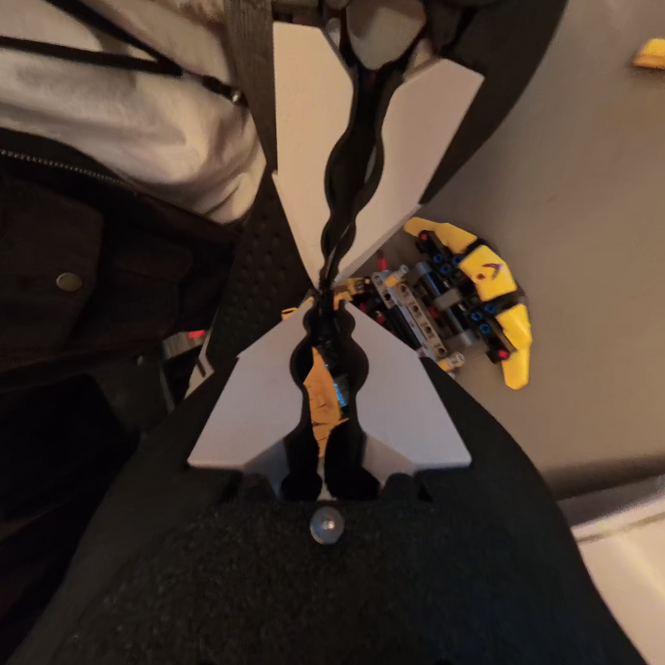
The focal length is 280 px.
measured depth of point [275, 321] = 31.0 centimeters
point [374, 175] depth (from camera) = 11.3 centimeters
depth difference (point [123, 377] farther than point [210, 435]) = 97.0 centimeters
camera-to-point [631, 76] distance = 11.5 centimeters
